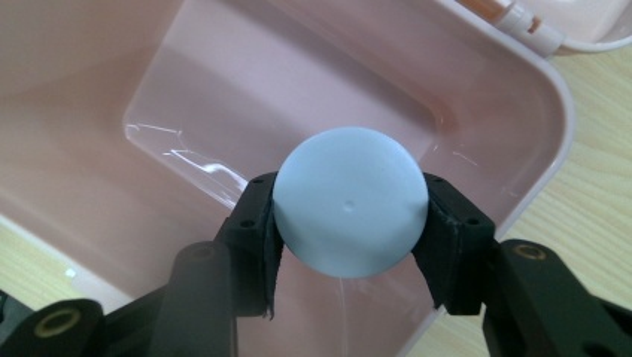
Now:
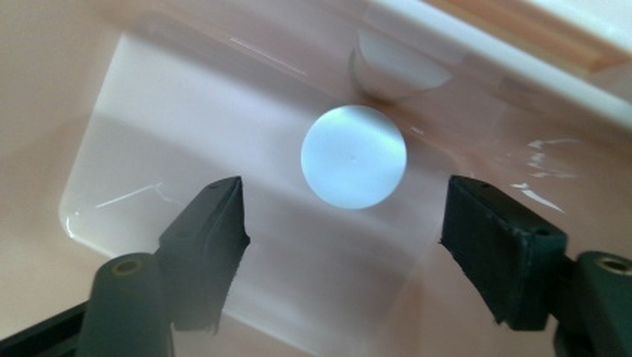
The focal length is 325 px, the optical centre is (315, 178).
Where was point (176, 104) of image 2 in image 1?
[227, 45]
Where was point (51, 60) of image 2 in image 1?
out of view
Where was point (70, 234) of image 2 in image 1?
[127, 136]
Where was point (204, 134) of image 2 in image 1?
[245, 71]
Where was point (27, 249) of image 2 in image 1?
[102, 137]
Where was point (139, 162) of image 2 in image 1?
[191, 87]
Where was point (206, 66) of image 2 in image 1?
[254, 18]
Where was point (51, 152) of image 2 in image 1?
[128, 67]
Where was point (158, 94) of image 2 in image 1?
[214, 35]
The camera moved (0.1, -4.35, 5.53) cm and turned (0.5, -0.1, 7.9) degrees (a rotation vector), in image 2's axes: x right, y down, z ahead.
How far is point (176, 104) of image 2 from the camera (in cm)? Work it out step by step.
Same point in image 1: (227, 45)
Lens distortion: small
Corrected for the turn = (227, 45) rotated by (-0.5, 0.1, -7.9) degrees = (211, 62)
Parallax in y = 62 - 104 = -42 px
Pixels from centre = 62 - 178 = -116 px
Depth = (focal length × move down - pixels from centre × move ahead) / parallax = (325 × (-4.35) - (-116) × 5.53) / (-42) = (-1413.75 - (-641.48)) / (-42) = -772.27 / (-42) = 18.4 cm
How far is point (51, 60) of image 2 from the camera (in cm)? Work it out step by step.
Same point in image 1: out of view, so can't triangulate
Estimated depth ≈ 15.3 cm
